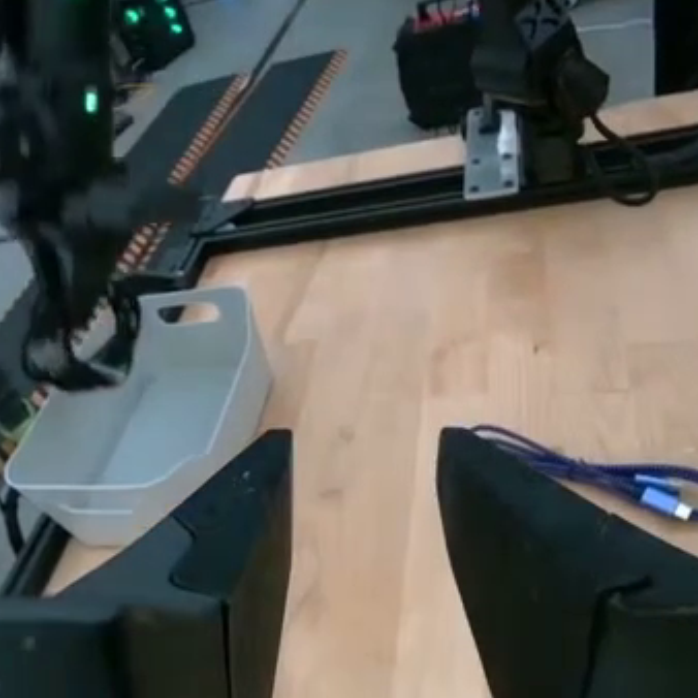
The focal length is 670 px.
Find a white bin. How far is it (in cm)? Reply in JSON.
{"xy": [129, 442], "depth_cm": 55.0}
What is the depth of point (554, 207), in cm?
62.2
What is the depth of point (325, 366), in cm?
55.6
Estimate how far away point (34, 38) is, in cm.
34.0
